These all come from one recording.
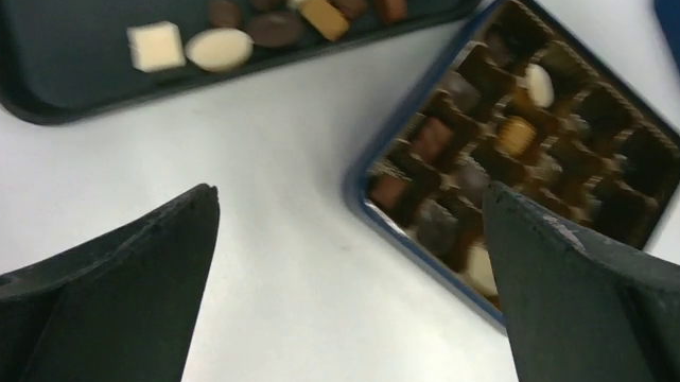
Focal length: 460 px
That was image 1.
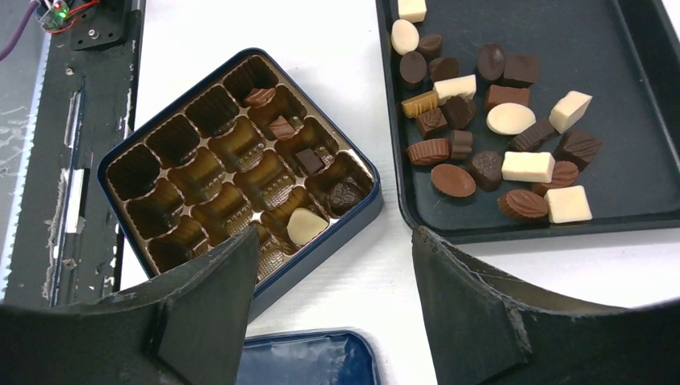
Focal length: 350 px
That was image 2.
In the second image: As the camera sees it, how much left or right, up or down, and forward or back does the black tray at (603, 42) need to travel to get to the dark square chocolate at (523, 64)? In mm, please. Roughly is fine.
left by 82, then down by 26, then back by 13
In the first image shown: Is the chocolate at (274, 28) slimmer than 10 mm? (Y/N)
N
